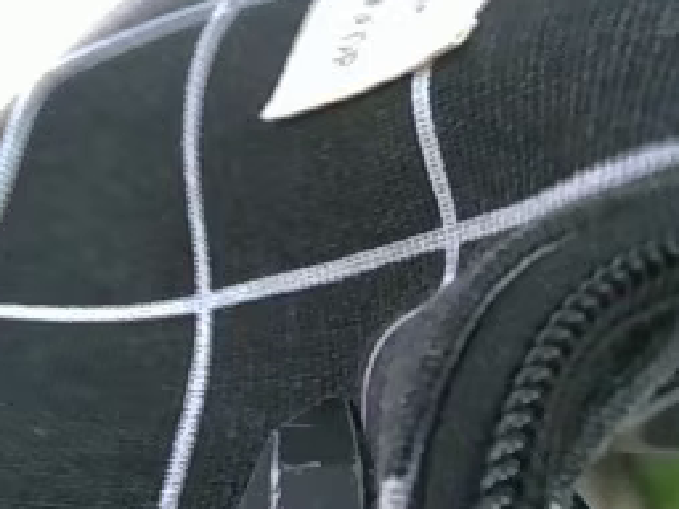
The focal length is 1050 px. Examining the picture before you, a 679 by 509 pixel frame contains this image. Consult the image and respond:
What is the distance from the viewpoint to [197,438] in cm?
11.2

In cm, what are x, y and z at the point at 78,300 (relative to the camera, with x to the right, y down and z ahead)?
(-3.3, 0.6, 13.2)

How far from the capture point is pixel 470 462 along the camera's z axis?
0.201ft

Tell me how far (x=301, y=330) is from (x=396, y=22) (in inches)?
1.52

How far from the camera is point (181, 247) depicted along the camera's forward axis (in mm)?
130

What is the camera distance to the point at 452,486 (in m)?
0.061

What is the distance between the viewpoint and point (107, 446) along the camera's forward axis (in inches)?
4.57

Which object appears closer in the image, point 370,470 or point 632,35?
point 370,470

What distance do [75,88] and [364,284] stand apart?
0.064 m

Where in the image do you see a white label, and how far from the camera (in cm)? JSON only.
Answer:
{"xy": [385, 11], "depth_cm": 12.8}

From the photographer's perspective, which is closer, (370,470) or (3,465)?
(370,470)

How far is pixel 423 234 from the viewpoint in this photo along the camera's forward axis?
11.1 cm

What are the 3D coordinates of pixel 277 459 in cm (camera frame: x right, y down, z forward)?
(-0.5, 1.5, 7.7)

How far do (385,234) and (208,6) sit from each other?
5.6cm

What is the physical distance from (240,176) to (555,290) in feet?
0.227

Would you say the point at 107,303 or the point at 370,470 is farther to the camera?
the point at 107,303

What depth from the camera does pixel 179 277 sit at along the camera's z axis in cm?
12.8

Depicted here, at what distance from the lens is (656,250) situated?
70 millimetres
